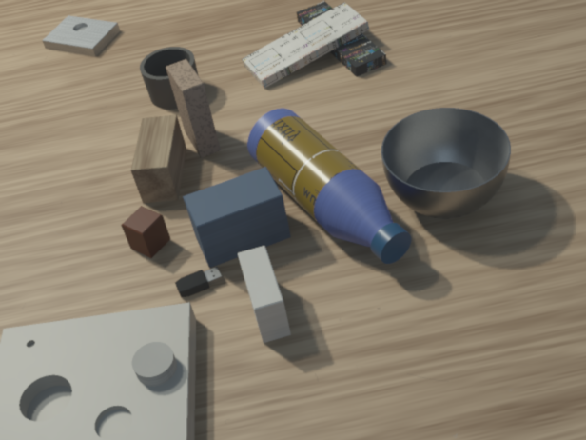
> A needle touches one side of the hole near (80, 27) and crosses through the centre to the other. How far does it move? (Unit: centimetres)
1.7
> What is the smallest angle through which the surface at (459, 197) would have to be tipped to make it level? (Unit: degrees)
87
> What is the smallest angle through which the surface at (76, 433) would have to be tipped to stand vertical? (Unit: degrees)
90
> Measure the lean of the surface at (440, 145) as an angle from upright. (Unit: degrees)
30
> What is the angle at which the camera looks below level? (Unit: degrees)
45
